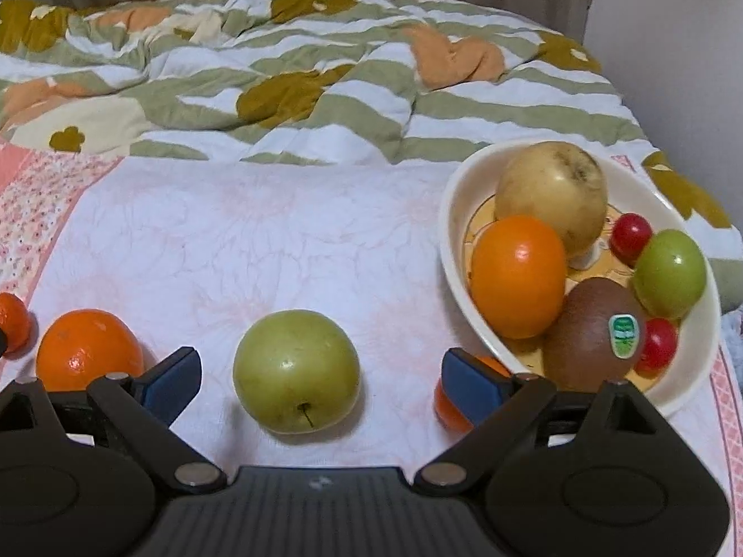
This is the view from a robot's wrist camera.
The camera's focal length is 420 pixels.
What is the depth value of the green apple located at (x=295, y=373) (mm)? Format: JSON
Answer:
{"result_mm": 158}
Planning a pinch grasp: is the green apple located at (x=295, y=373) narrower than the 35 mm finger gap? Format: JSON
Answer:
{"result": false}
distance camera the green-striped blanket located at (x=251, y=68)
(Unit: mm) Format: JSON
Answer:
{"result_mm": 741}
